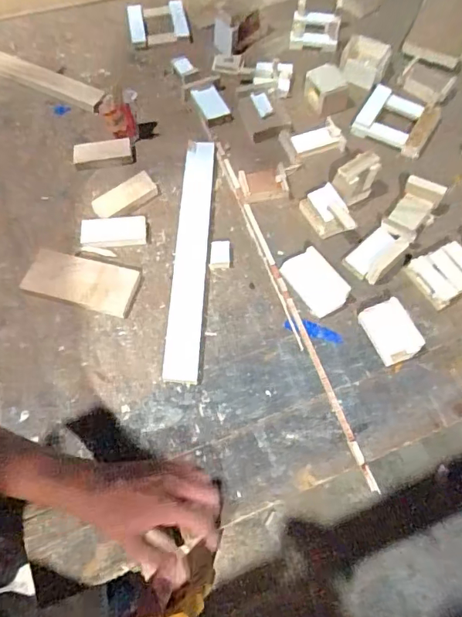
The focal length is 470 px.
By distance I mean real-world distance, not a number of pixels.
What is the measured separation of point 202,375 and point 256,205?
0.29 m

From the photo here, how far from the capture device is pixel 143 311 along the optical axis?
0.66 metres

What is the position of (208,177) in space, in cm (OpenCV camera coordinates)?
(-3.7, -21.0, 75.6)

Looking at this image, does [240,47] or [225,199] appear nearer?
[225,199]

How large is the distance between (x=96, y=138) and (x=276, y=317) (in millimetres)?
435

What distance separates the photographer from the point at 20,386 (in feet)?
2.02

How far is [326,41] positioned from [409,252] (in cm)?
46.5

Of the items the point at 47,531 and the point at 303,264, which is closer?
the point at 47,531

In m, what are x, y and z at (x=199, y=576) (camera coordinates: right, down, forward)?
(-0.036, 0.306, 0.538)

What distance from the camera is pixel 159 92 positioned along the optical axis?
33.11 inches

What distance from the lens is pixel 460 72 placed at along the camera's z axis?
83.4cm

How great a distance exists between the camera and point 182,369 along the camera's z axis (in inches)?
25.90

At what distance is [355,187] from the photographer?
70.4 cm

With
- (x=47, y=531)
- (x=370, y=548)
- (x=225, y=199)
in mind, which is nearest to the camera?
(x=47, y=531)

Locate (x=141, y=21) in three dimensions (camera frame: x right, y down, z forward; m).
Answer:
(-0.170, -0.548, 0.899)

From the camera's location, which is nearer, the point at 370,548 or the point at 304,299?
the point at 304,299

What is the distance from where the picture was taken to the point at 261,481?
0.56 m

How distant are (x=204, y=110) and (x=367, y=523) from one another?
1.11 metres

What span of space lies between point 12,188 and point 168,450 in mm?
504

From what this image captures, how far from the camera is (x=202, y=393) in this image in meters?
0.61

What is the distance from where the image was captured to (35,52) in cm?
91.1

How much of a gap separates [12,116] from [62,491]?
67.8 cm

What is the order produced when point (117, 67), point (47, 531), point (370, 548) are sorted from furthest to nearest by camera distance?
point (370, 548) → point (117, 67) → point (47, 531)
